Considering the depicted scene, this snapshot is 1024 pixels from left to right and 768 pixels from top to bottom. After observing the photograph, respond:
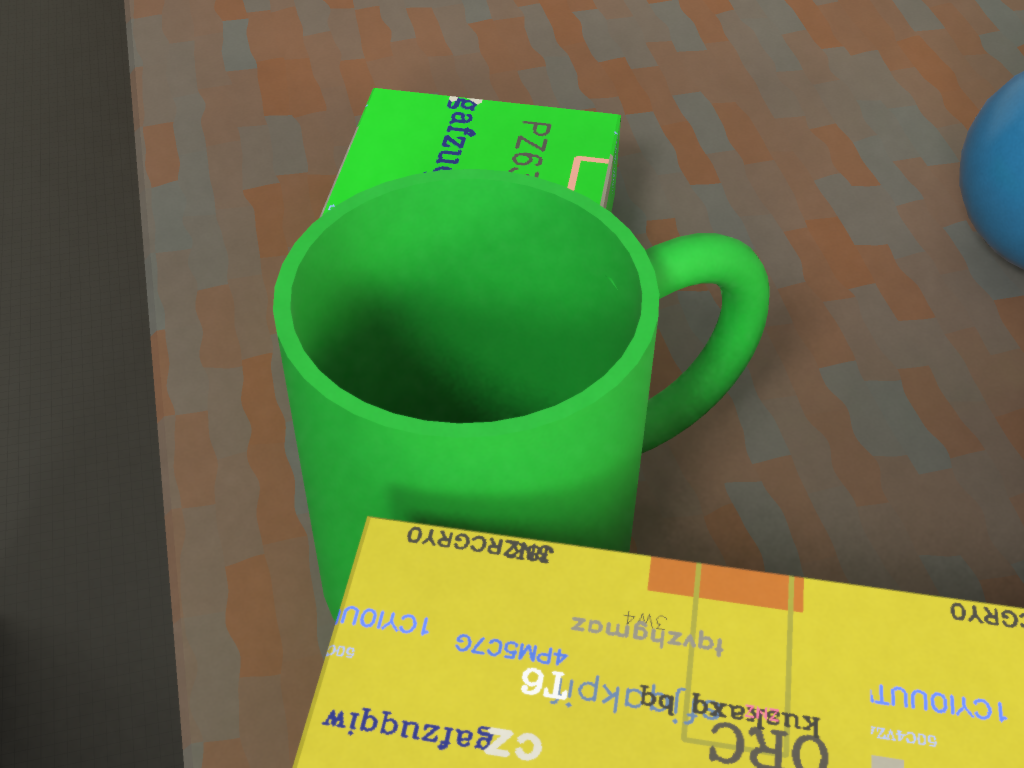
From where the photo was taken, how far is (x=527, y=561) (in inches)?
8.09

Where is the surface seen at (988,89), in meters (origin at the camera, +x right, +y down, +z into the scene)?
(0.148, -0.091, 0.412)

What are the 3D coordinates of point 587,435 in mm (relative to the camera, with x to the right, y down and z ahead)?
(13, 9, 222)

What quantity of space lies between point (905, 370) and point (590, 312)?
106mm

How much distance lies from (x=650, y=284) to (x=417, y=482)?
54 millimetres

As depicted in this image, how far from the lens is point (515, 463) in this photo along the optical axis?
0.714 feet

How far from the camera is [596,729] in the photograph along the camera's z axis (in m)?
0.186

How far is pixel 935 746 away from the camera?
18.5 centimetres

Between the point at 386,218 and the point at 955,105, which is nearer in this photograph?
the point at 386,218

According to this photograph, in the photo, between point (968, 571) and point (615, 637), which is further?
point (968, 571)

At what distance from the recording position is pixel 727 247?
260mm

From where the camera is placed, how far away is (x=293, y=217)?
0.369m

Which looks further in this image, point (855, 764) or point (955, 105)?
point (955, 105)

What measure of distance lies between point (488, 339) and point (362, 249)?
4.2 centimetres

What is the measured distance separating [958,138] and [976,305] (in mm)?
72

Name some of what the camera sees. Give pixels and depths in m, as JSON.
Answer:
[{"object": "mug", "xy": [491, 345], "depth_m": 0.288}]

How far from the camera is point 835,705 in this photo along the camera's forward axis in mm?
189

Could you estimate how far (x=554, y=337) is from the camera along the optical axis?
27.9 centimetres
